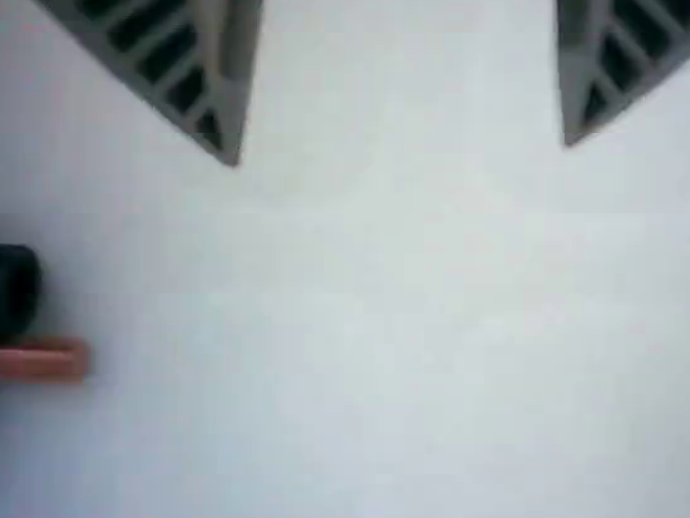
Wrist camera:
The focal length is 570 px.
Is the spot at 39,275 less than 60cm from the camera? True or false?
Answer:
True
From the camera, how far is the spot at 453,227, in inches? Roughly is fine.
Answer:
10in
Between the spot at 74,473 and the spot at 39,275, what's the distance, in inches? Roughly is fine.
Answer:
4in
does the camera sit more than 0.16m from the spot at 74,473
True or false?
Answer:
True
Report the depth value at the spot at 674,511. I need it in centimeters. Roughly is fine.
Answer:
26cm
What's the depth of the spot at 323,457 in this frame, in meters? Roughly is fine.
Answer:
0.26m
